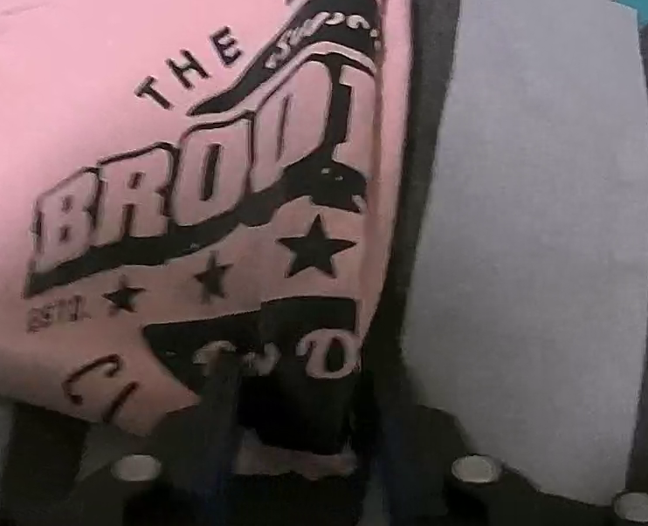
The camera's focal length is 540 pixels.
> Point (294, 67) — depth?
13.7 centimetres
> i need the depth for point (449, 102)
13.8 centimetres
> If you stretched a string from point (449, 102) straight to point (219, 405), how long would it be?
9.8 centimetres
